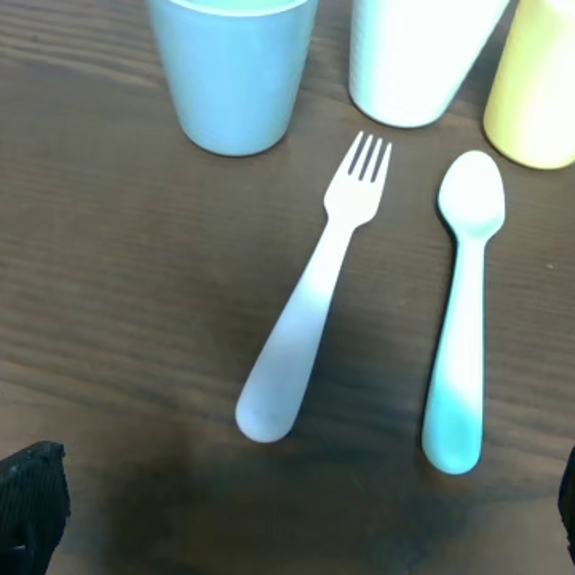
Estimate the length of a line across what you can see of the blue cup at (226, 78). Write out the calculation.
Real span: about 5.9 cm
Opposite edges: (166, 78), (301, 78)
Span in the image = 301 - 166 = 135 px
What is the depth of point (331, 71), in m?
0.307
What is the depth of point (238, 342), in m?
0.210
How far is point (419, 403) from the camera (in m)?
0.204
